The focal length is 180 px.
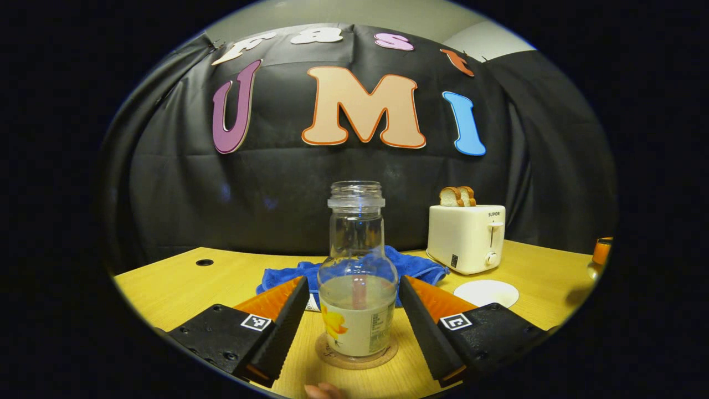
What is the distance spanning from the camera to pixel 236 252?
44.5 cm

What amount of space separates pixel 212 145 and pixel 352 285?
1.943ft

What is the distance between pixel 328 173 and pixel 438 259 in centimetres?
37.4

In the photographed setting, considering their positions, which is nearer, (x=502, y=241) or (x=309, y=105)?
(x=502, y=241)

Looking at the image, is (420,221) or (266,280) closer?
(266,280)

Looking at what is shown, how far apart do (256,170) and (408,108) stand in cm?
47.5

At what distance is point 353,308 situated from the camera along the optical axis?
95 millimetres

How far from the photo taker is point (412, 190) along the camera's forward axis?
469 millimetres

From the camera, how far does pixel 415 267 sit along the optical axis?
285 millimetres

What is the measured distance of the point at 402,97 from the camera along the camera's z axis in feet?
1.42

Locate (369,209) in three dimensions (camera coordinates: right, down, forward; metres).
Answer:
(0.009, 0.004, 0.104)

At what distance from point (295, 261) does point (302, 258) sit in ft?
0.08

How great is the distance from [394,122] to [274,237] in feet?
1.62

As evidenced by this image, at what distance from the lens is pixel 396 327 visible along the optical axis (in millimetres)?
171

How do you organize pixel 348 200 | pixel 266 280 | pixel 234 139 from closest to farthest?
1. pixel 348 200
2. pixel 266 280
3. pixel 234 139

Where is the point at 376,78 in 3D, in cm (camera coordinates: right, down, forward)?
(7.1, -43.9, 42.2)

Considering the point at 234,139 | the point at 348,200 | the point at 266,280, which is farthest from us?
the point at 234,139

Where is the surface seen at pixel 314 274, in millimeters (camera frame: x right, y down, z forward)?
(-71, 145, 290)

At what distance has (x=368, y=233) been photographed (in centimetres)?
10.5

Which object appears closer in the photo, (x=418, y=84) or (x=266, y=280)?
(x=266, y=280)

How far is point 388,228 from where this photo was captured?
46.8cm

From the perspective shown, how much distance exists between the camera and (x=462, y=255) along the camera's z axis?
0.956 ft

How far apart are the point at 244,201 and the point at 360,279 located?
453mm
